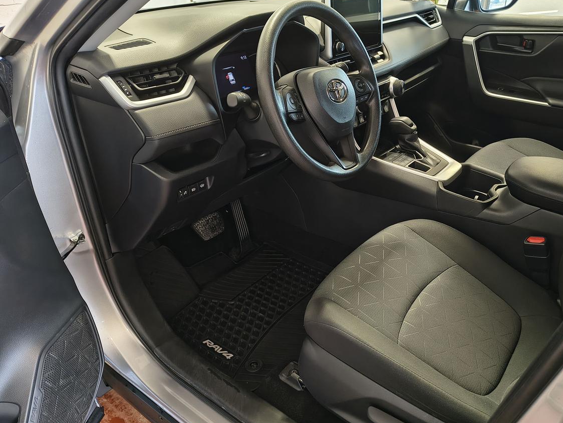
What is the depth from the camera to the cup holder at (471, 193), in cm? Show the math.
Edge pixels: (437, 186), (505, 186)
Physical span across the view: about 19.1 cm
Span in pixels = 505 - 437 = 68 px
Focal length: about 440 px
Distance from the camera = focal length * physical span / span in pixels = 440 * 19.1 / 68 = 123.6 cm
